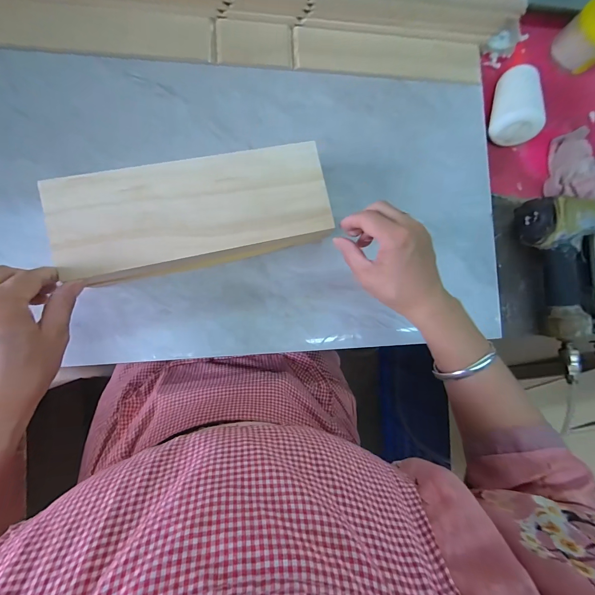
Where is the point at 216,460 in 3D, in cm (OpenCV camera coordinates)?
(-5.0, 10.1, 19.2)

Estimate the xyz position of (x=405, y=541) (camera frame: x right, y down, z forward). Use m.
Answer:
(0.061, 0.137, 0.174)

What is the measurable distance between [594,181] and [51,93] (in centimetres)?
73.7

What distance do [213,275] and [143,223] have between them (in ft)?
0.318

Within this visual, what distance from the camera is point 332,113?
1.363 ft

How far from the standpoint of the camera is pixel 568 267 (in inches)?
17.09

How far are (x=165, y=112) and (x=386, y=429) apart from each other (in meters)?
1.055

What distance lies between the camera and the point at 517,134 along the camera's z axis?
44.1 centimetres

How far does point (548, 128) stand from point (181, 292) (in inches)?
24.42

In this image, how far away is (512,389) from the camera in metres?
0.299

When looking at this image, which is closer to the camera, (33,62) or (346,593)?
(346,593)

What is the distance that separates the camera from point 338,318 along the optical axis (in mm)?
405

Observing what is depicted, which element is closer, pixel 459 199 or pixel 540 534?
pixel 540 534

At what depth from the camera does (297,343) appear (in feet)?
1.296

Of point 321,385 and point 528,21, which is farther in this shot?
point 528,21

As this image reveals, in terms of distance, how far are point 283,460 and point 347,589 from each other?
0.235 feet

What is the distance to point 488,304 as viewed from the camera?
0.437 m

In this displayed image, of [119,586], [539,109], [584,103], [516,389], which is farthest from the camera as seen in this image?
[584,103]

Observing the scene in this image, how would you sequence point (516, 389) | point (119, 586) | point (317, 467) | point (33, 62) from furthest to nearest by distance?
point (33, 62)
point (516, 389)
point (317, 467)
point (119, 586)

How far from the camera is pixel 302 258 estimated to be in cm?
39.4

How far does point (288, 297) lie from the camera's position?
39.4cm

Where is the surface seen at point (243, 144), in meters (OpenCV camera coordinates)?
(-0.068, -0.195, 0.394)

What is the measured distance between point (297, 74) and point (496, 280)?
390 mm
